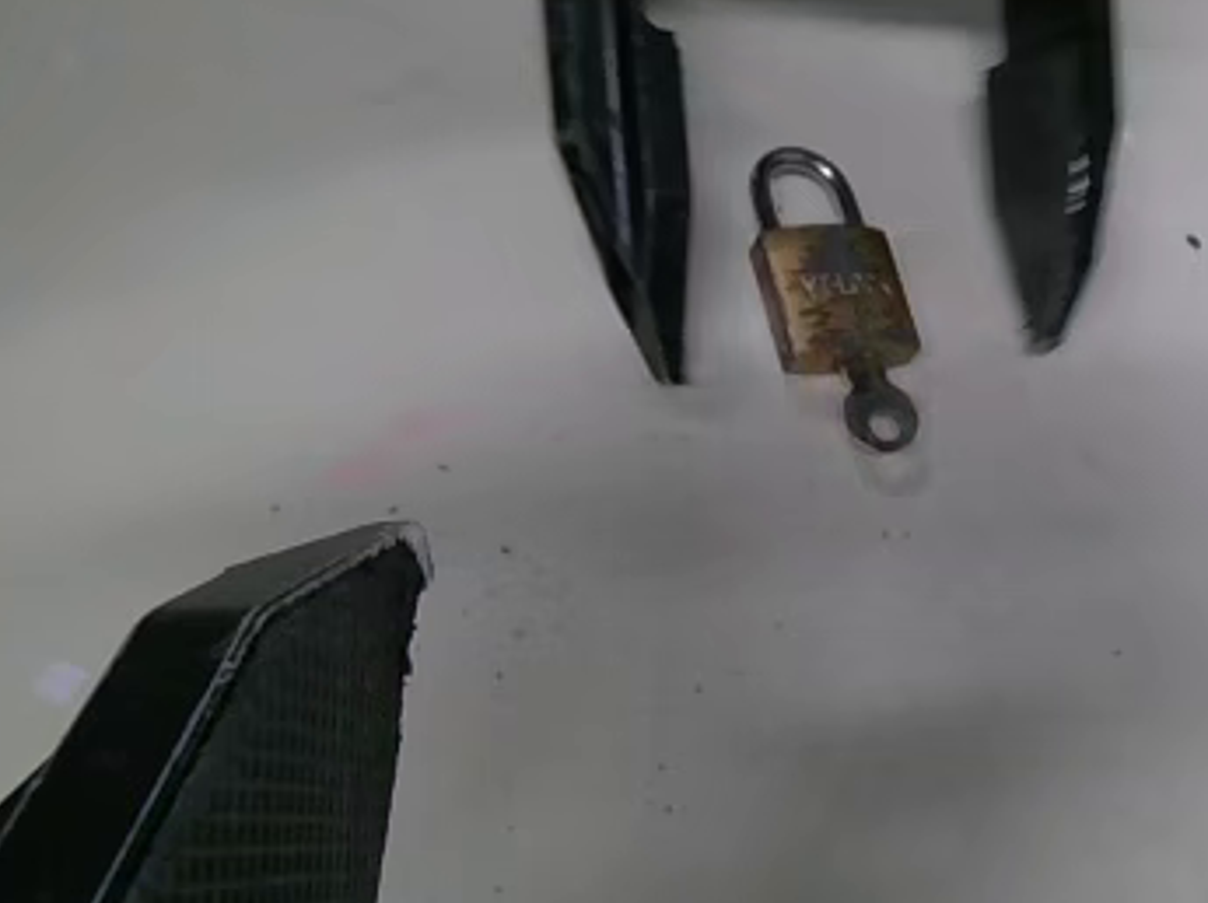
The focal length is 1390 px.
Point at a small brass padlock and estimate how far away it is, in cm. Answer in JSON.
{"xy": [842, 320], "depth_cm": 22.2}
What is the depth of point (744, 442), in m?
0.216
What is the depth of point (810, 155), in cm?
23.9
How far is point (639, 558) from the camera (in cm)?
20.1
